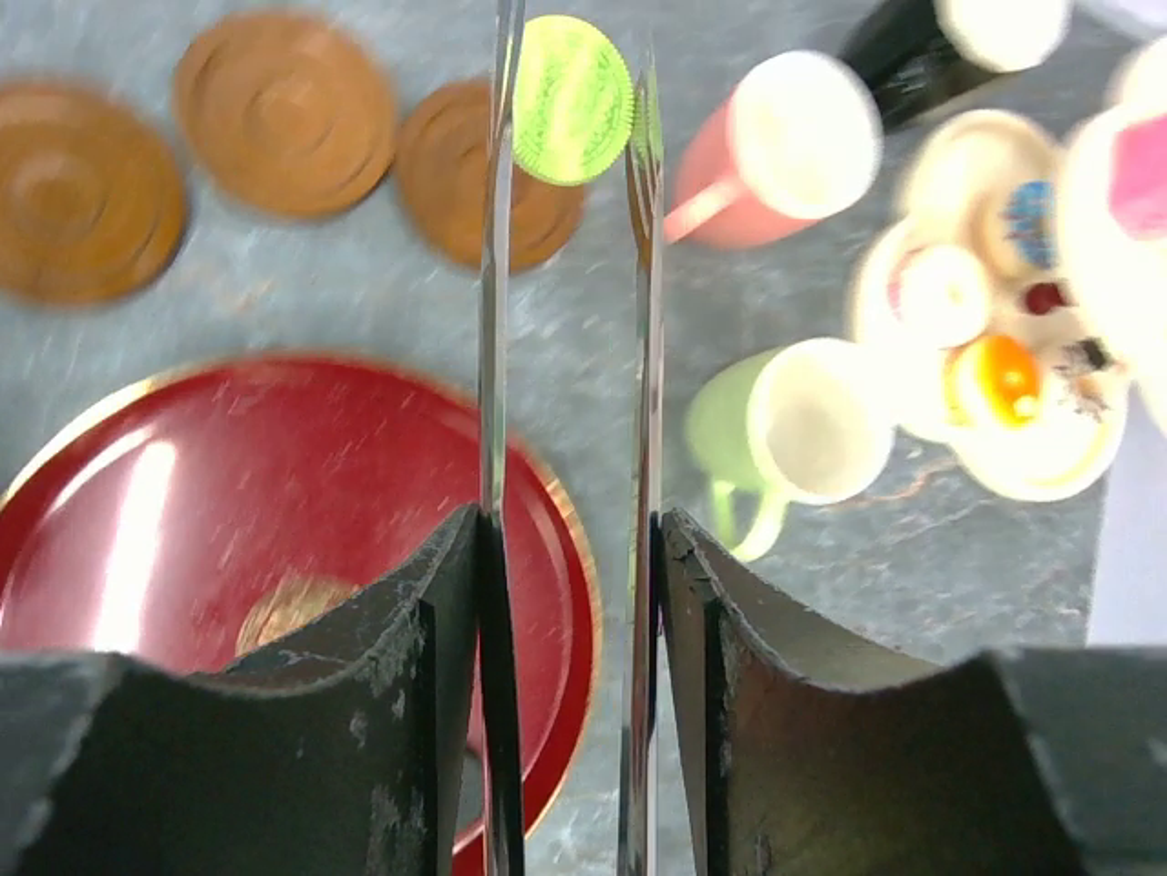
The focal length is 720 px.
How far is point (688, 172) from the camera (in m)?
0.408
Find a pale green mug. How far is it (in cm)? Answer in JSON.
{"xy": [792, 424], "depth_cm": 35.0}
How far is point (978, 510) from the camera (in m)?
0.512
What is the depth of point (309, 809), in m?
0.055
